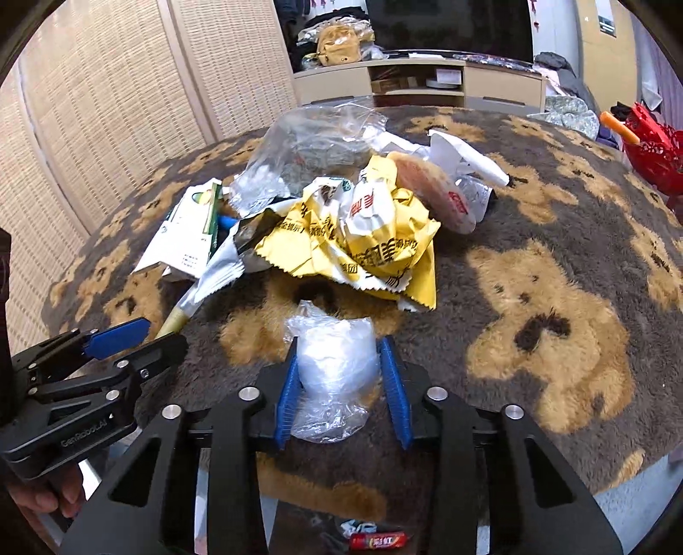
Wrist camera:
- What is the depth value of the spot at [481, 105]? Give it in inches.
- The range from the camera to the spot at [481, 105] is 40.5 inches.
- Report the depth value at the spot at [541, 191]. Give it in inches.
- The camera is separated from the spot at [541, 191] by 7.0 inches.
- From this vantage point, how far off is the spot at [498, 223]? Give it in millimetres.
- From where the picture was taken, the spot at [498, 223] is about 162 millimetres away.
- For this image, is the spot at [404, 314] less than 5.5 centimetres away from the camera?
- No.
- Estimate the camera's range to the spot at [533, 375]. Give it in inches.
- The distance between the lens and the spot at [533, 375] is 3.7 inches.
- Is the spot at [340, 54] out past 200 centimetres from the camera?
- No.
